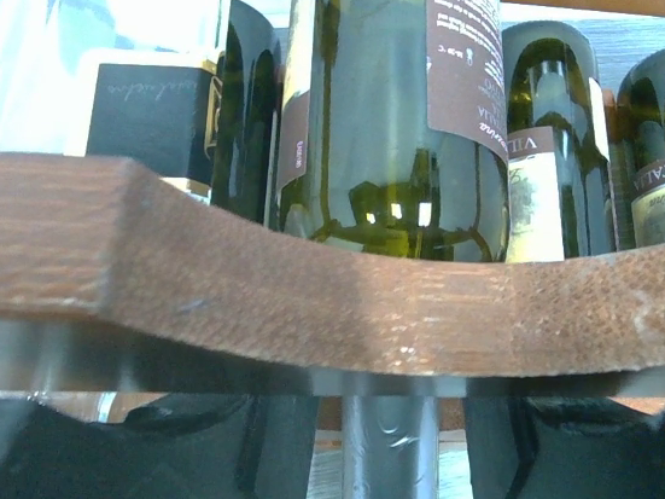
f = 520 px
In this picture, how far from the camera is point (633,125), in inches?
11.8 in
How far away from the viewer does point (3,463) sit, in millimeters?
36 mm
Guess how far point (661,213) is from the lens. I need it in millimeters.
262 mm
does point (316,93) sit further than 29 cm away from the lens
no
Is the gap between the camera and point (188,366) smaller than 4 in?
yes
